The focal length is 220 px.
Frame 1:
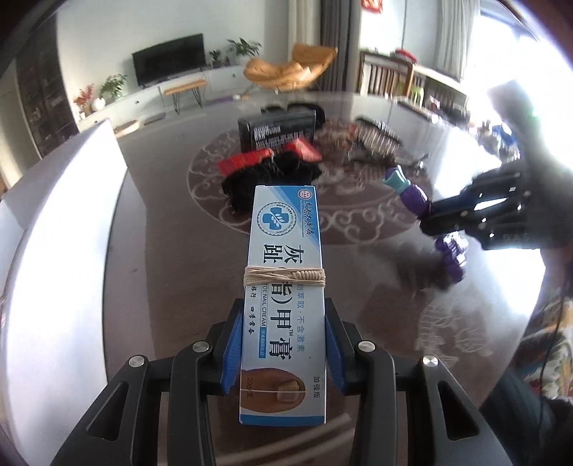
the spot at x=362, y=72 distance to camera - 180.5 centimetres
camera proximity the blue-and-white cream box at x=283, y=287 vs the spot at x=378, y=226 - the blue-and-white cream box at x=283, y=287
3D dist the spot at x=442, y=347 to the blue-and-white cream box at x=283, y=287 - 14.2 centimetres
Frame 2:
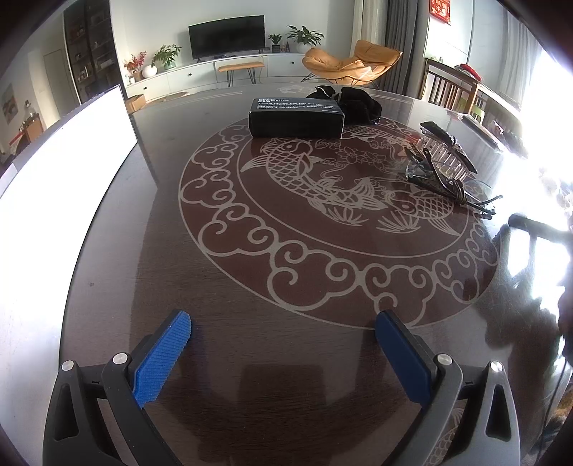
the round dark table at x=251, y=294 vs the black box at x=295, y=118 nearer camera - the round dark table
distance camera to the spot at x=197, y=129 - 26.9 centimetres
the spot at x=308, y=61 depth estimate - 143.8 centimetres
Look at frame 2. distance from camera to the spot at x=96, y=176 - 17.4 centimetres
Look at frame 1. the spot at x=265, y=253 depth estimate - 11.5 centimetres
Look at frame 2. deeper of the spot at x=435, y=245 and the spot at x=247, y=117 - the spot at x=247, y=117
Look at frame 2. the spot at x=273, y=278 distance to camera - 13.6 centimetres
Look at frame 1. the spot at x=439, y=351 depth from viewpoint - 13.1 centimetres
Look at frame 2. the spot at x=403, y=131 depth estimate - 26.9 centimetres
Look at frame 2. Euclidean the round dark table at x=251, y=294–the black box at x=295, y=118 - 19.6 centimetres
